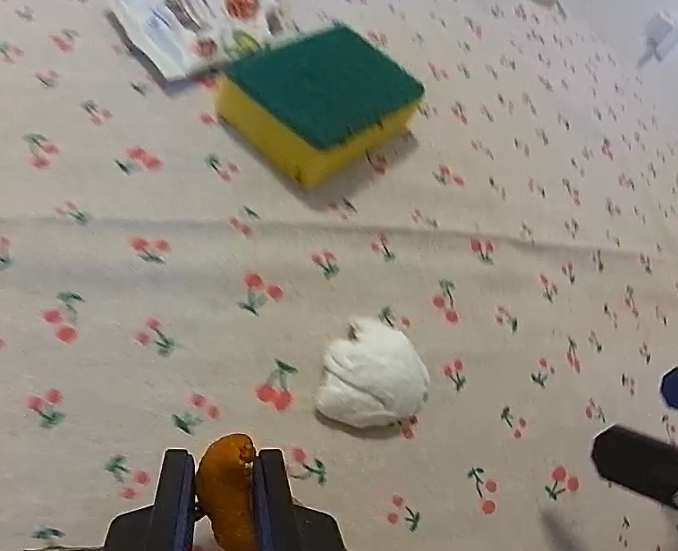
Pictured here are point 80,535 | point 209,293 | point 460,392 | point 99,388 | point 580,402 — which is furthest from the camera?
point 580,402

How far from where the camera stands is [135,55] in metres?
0.24

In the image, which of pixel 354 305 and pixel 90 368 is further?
pixel 354 305

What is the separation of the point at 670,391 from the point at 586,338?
0.266ft

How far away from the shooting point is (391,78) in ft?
0.83

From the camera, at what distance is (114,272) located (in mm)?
179

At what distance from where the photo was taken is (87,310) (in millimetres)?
169

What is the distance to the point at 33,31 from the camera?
0.23 meters

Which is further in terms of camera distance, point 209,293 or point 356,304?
point 356,304

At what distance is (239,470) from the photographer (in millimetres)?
103

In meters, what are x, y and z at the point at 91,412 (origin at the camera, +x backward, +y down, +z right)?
(-0.153, 0.042, -0.075)

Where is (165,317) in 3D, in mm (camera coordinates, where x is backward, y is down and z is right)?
(-179, 14, -58)

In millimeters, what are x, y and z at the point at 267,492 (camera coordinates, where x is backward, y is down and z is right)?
(-90, 38, -12)

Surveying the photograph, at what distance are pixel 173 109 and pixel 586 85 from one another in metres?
0.38

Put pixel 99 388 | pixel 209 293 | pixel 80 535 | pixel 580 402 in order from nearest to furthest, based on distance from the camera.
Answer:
pixel 80 535
pixel 99 388
pixel 209 293
pixel 580 402

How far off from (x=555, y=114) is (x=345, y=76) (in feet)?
0.69

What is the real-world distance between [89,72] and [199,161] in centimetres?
7.4

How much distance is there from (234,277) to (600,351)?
0.19m

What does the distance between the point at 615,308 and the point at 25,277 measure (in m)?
0.29

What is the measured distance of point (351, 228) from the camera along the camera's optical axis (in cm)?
23.0

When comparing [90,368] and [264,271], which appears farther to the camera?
[264,271]

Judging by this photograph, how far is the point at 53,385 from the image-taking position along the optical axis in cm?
15.2

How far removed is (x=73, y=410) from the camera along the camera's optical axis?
15.1 centimetres
